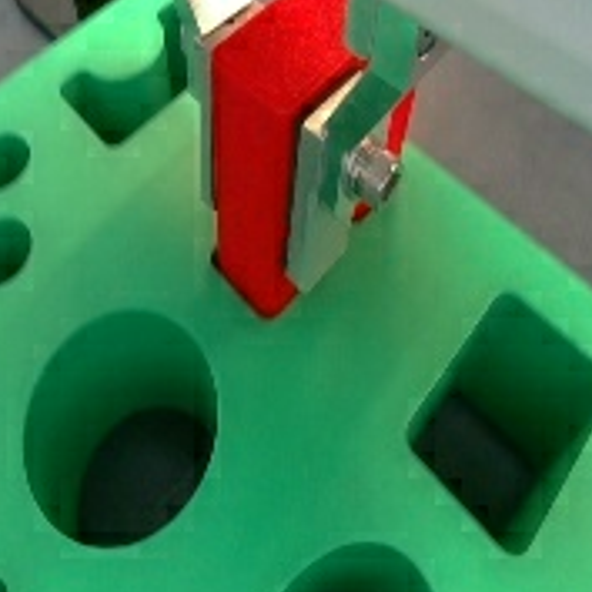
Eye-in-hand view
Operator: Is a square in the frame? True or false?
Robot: True.
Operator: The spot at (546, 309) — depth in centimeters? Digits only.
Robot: 16.2
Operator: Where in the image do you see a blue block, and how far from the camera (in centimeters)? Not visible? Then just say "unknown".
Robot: unknown
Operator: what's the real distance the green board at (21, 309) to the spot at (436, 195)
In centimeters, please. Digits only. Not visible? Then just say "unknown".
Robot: 13.5
